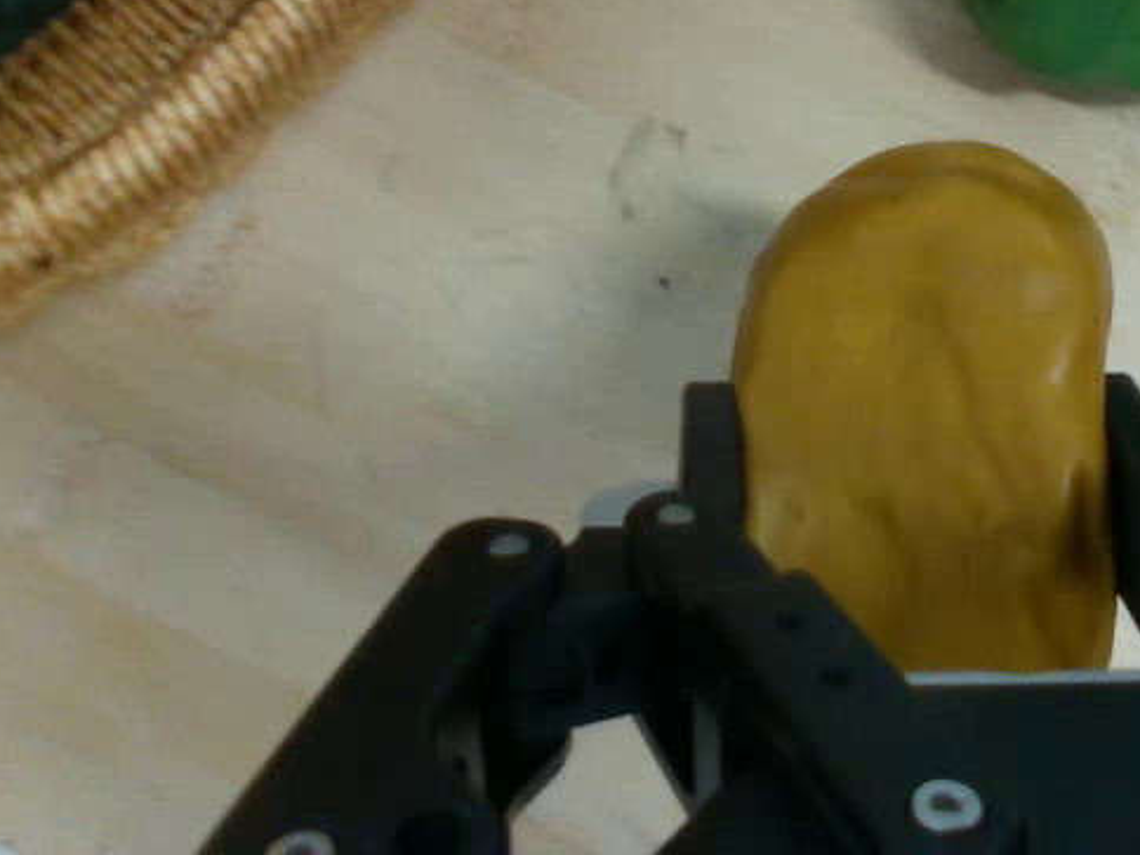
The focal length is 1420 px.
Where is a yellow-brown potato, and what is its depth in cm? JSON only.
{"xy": [936, 396], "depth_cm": 17.4}
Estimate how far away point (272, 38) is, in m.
0.245
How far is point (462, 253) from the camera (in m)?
0.267
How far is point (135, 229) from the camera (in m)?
0.253
